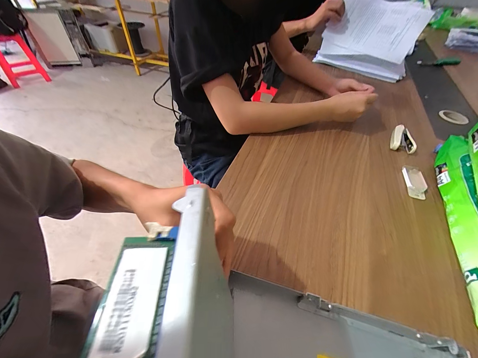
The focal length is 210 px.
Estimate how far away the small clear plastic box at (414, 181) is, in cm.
40.5
